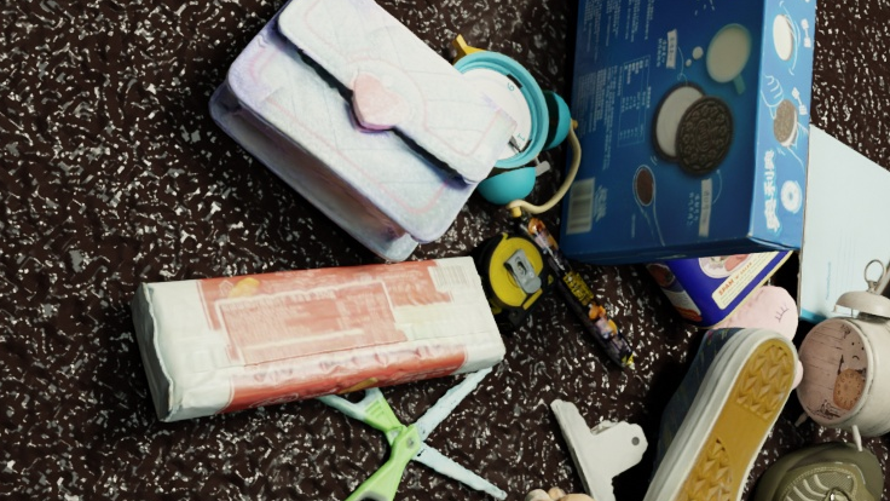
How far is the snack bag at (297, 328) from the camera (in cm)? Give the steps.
Edges: (141, 359), (487, 300)
Real size ~ 21.3 cm
Apparent size = sqrt((487 - 141)**2 + (359 - 300)**2) = 351 px
Focal length ~ 1110 px
Depth = focal length * real size / apparent size = 1110 * 21.3 / 351 = 67.4 cm
